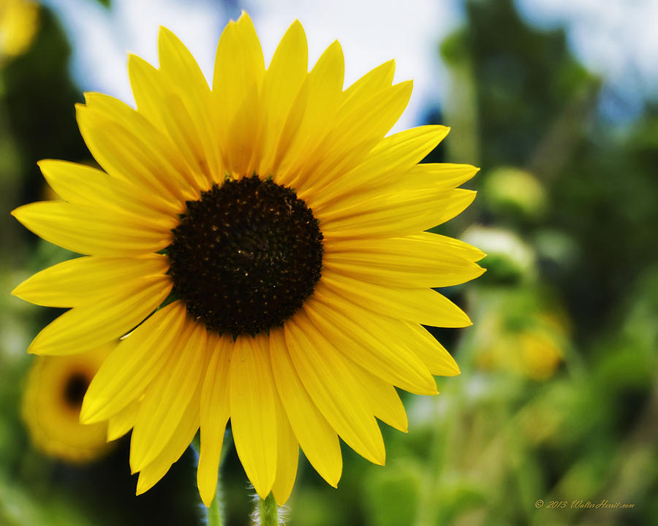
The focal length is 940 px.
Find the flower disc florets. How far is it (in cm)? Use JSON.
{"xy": [246, 256], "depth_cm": 21.1}
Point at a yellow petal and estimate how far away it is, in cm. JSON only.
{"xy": [214, 416], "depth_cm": 19.3}
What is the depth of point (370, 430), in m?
0.193
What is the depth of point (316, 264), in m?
0.214
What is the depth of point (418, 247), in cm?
19.5
